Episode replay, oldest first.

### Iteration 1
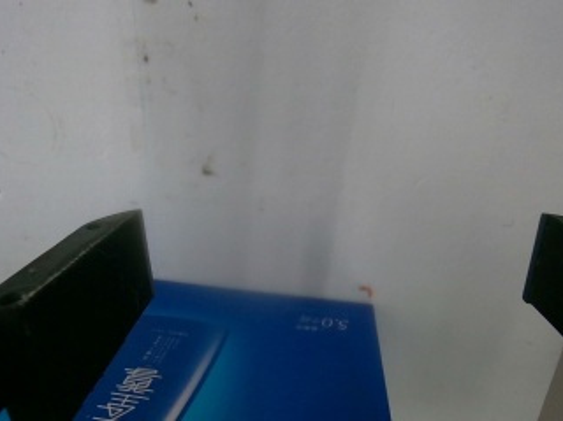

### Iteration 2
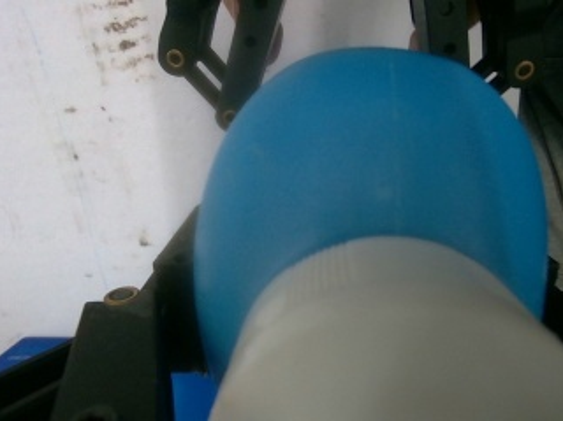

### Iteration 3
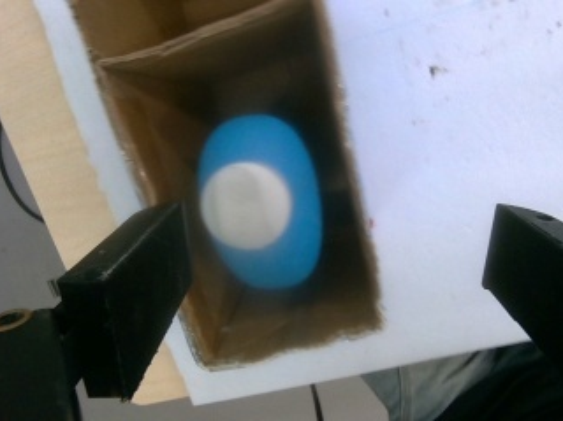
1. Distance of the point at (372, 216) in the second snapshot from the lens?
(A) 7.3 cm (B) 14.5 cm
(A) 7.3 cm
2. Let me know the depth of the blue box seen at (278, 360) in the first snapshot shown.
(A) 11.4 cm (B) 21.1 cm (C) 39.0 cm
(B) 21.1 cm
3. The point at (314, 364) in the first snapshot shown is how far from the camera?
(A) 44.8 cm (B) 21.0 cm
(B) 21.0 cm
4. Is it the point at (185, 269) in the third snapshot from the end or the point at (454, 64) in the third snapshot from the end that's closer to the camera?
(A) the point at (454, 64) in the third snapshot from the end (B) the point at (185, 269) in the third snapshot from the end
(A) the point at (454, 64) in the third snapshot from the end
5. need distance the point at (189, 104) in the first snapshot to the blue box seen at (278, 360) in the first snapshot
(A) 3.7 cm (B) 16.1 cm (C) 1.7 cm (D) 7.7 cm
(B) 16.1 cm
